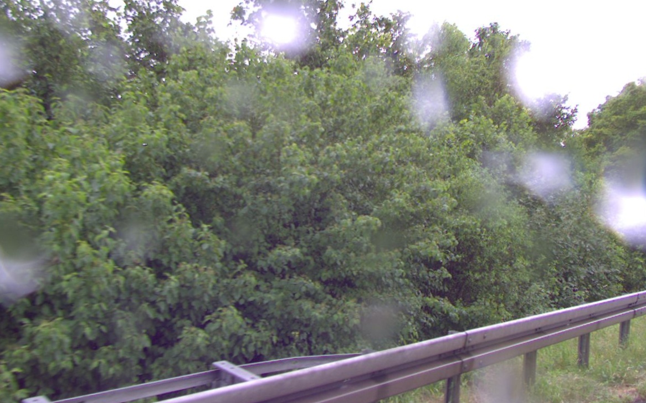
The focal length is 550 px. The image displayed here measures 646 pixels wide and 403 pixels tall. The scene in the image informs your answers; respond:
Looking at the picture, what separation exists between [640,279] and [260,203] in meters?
11.2

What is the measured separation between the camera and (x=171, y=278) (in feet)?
13.3

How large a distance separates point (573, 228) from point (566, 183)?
1.99 m

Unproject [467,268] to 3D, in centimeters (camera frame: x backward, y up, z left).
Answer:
(-949, -109, -240)

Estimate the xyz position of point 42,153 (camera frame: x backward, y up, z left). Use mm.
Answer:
(-4342, 390, 2310)

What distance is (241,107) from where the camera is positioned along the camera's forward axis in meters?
6.43

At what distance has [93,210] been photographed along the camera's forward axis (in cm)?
378

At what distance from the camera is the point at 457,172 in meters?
8.35

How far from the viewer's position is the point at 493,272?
7920 millimetres

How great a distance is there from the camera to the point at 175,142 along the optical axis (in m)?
5.12

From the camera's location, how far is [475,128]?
11893mm

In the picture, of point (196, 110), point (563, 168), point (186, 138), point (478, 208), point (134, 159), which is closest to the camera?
point (134, 159)

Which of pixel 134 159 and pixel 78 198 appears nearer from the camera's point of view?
pixel 78 198

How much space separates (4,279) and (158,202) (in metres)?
1.48

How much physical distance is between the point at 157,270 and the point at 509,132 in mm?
10852

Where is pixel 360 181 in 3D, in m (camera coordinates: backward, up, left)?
(-6.56, 0.22, -0.43)

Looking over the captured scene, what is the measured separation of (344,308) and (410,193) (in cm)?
179

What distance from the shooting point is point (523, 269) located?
9104 mm

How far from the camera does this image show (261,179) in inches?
195

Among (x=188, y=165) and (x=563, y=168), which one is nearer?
(x=188, y=165)

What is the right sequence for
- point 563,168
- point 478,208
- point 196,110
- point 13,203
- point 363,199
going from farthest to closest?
point 563,168 → point 478,208 → point 363,199 → point 196,110 → point 13,203

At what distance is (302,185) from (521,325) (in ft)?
17.2

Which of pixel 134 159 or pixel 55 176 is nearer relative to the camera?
pixel 55 176
